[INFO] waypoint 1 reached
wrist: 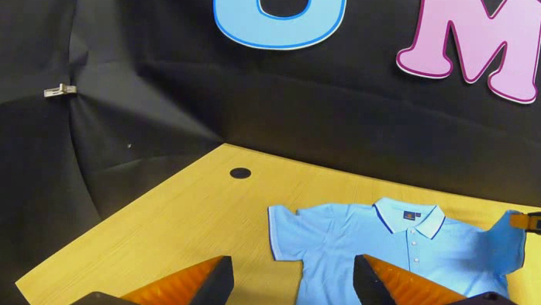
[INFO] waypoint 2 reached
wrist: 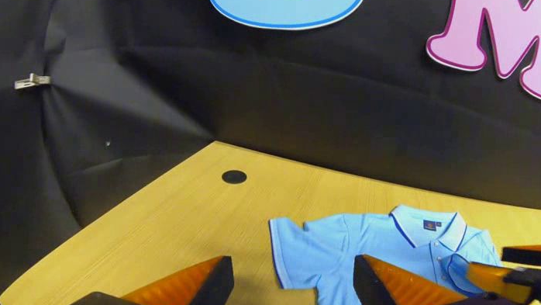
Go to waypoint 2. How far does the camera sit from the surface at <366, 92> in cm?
39.8 cm
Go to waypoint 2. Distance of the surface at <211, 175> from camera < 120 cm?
Yes
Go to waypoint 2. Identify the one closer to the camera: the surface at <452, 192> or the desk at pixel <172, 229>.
The desk at pixel <172, 229>
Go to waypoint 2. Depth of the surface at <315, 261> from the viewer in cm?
31.5 cm
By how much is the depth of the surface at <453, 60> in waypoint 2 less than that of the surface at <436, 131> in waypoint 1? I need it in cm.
14.8 cm
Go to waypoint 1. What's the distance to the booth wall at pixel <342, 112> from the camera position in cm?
51.4 cm
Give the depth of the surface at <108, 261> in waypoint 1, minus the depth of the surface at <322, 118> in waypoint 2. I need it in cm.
-16.8 cm
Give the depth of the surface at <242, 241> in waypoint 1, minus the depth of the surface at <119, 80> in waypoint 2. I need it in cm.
-11.9 cm
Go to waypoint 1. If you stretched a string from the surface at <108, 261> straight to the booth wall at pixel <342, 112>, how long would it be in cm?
55.6 cm
